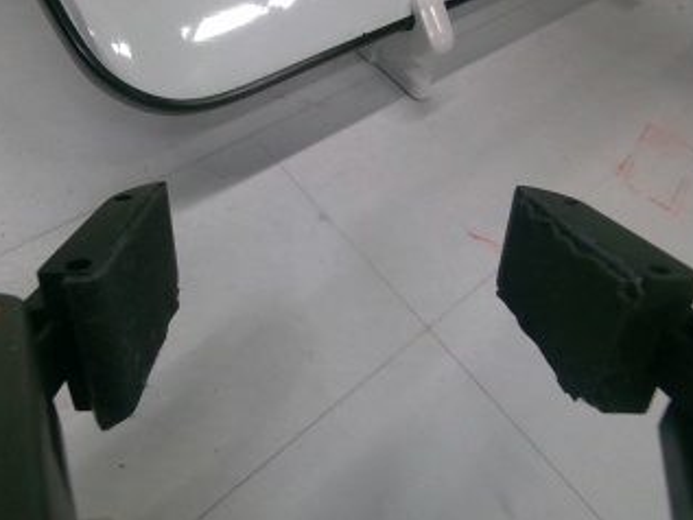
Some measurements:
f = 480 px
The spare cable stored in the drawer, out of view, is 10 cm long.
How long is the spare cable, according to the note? 10 cm
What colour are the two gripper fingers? Black
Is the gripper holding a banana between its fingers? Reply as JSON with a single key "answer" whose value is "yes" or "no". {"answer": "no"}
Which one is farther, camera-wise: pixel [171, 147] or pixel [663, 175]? pixel [663, 175]
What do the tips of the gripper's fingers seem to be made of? Rubber or plastic
